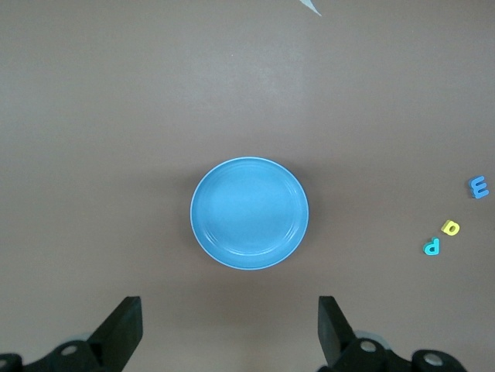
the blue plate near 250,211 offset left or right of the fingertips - 1.0 cm right
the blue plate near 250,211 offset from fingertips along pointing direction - 35.4 cm
